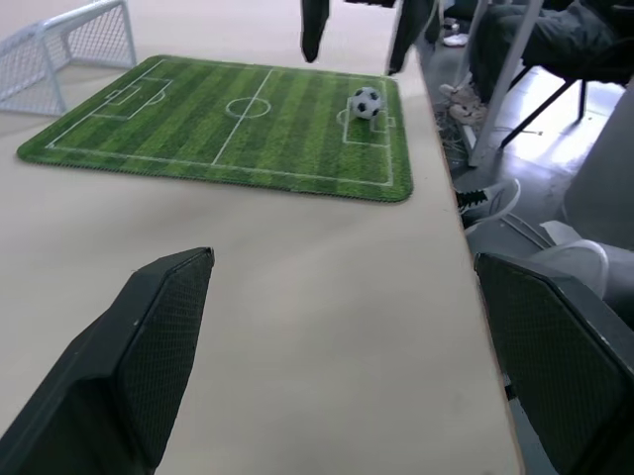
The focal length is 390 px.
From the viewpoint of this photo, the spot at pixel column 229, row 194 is 8 inches away.
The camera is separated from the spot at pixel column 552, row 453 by 3 inches.
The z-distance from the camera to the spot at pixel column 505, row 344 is 4 inches.
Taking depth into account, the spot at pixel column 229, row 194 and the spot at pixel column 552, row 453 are 7 inches apart.
